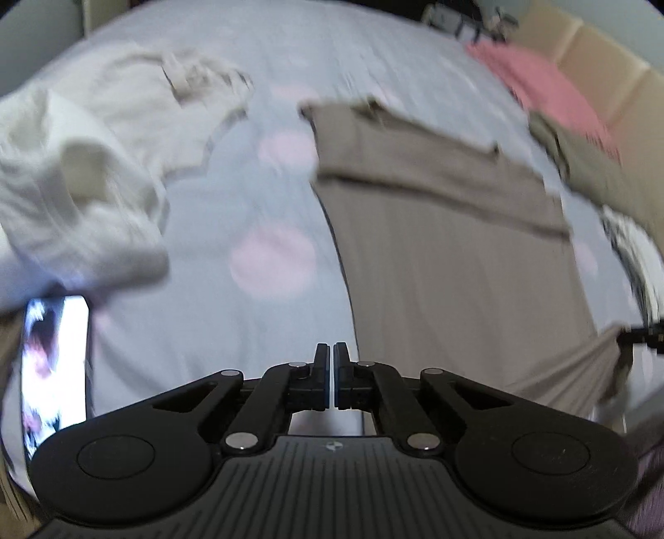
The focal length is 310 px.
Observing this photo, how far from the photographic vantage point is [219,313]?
8.68 inches

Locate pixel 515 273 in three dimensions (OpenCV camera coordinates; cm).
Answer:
(21.0, -0.5, 31.6)

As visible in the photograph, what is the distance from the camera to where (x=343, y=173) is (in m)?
0.303

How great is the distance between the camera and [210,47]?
472 millimetres

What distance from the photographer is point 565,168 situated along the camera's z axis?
20.23 inches

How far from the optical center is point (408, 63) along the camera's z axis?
644mm

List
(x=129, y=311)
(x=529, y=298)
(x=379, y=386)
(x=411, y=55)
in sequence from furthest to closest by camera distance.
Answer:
(x=411, y=55), (x=529, y=298), (x=129, y=311), (x=379, y=386)

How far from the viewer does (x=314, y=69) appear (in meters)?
0.477

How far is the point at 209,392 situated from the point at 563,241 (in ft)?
1.642

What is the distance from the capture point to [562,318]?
307 mm

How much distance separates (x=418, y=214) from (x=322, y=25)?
78.6 centimetres

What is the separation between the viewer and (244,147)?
0.314m

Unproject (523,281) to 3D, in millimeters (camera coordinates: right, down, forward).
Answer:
(220, 4, 314)

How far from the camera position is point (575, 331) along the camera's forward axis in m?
0.304

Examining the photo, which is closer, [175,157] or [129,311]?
[129,311]

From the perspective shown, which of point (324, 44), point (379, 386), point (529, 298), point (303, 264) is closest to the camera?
point (379, 386)

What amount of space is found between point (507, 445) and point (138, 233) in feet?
0.822

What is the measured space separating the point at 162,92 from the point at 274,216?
247 millimetres

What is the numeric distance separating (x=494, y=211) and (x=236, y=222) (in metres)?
0.308

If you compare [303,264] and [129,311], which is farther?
[303,264]

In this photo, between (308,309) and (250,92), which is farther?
(250,92)

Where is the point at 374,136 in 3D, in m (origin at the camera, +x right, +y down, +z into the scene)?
(0.050, -0.171, 0.347)

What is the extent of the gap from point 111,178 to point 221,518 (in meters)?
0.259
